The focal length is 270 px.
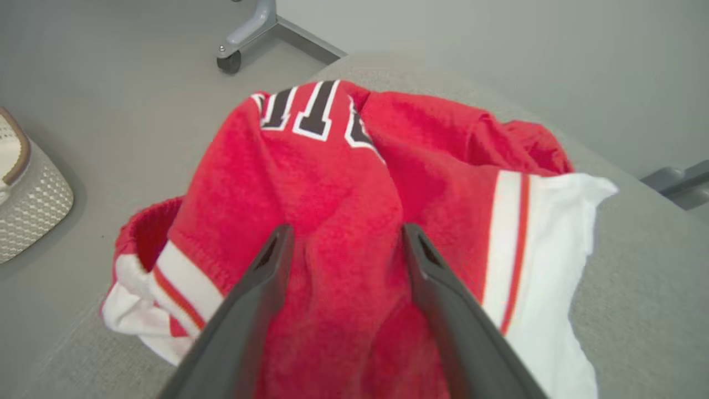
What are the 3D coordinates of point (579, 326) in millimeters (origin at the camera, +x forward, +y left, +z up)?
(178, -152, -78)

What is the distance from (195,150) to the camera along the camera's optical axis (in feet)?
2.014

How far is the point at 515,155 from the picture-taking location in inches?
5.51

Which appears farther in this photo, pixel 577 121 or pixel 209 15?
pixel 209 15

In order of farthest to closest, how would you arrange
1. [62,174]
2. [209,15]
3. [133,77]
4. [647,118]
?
[209,15] > [133,77] > [62,174] > [647,118]

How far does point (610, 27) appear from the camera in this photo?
15.58 inches

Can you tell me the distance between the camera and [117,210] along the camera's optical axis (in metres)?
0.532

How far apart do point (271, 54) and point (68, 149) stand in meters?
0.548

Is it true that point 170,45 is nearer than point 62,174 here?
No

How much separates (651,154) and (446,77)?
1.605 feet

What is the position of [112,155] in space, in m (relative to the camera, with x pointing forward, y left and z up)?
(0.575, 0.533, 0.123)

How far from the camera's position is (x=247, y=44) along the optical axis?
74.8cm

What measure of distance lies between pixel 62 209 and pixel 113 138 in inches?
7.39

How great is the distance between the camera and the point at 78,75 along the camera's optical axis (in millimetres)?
639

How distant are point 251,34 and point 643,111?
86.6 centimetres

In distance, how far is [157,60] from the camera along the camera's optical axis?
0.701 m

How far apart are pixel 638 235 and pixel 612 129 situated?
0.403 meters

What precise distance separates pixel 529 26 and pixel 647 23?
0.531 feet

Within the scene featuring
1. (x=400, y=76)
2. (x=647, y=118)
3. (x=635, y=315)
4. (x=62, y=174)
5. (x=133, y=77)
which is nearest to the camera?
(x=635, y=315)

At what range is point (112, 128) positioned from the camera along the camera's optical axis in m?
0.601

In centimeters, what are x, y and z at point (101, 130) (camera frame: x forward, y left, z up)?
(59.3, 58.0, 18.6)

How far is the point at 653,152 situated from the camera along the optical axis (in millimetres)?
480
